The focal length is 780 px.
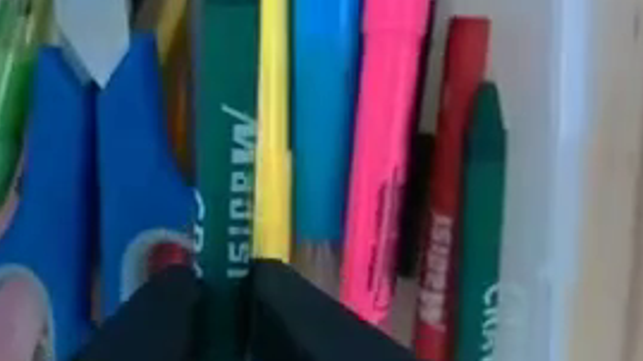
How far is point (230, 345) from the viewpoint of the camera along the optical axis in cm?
10.1

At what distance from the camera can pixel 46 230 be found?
0.15m

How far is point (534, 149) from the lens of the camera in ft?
0.55

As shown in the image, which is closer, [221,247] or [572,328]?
[221,247]

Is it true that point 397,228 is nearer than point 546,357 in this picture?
Yes

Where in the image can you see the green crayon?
(225, 137)

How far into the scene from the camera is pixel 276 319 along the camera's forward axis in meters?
0.09

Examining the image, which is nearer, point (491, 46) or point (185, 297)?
point (185, 297)

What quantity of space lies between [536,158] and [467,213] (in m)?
0.03

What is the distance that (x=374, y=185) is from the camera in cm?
14.7

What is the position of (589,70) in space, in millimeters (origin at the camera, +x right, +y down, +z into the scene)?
(51, -22, 166)

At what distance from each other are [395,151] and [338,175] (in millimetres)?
11

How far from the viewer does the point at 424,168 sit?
155 mm

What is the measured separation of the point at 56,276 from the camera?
150 millimetres

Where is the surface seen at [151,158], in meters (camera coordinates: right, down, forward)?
(-0.032, -0.004, 0.145)

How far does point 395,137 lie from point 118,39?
5.6 cm

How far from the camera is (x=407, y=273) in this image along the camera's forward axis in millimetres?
159

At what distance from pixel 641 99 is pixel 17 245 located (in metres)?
0.13
